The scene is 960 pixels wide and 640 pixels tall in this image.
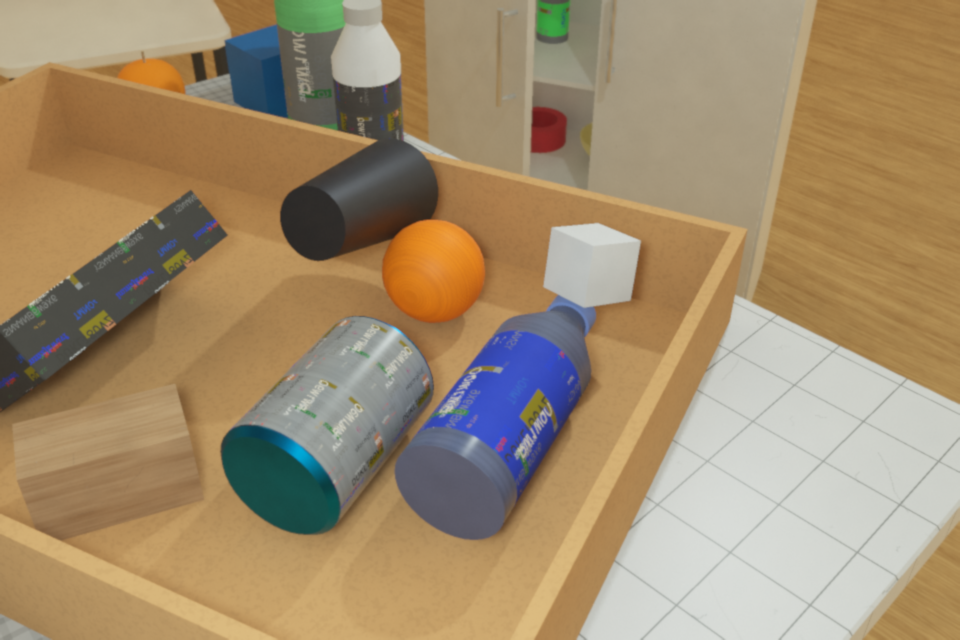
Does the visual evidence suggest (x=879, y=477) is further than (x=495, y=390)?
Yes

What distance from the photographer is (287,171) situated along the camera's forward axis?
805 mm

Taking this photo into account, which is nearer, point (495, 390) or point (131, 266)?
point (495, 390)

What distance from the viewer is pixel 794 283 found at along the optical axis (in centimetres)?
213.7

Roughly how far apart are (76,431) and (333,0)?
0.459 meters

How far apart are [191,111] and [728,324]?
0.449 m

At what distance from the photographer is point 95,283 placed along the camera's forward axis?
1.961ft

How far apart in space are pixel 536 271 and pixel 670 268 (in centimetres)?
10.3

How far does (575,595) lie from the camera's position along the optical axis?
470 millimetres

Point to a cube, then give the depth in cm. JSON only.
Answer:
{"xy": [591, 264], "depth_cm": 61.4}

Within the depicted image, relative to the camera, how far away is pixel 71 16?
2.081 meters

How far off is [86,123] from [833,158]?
210.0 cm

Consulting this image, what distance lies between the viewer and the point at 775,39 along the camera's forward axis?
1606 mm

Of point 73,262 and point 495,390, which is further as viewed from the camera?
point 73,262

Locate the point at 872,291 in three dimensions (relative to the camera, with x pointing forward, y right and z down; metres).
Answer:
(2.115, 0.811, -0.059)

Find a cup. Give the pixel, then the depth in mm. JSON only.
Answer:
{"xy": [360, 201], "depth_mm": 634}

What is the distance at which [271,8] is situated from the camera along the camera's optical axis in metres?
3.377

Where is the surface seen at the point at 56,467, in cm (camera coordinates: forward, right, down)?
(52.2, -21.6, 7.5)

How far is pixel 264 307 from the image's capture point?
0.714 meters
